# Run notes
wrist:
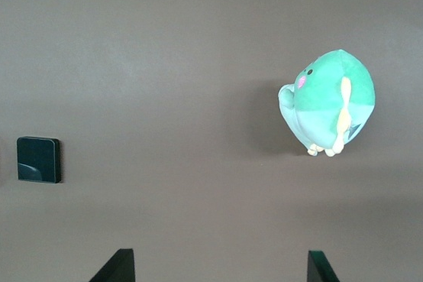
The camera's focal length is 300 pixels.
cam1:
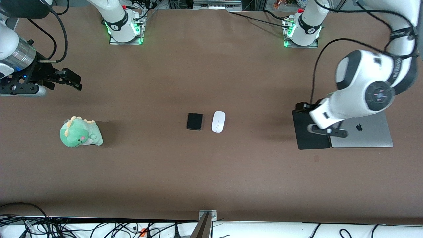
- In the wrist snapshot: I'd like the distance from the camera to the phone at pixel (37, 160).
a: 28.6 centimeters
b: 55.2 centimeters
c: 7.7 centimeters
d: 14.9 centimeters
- b
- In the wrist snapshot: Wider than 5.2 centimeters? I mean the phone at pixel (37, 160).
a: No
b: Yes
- b
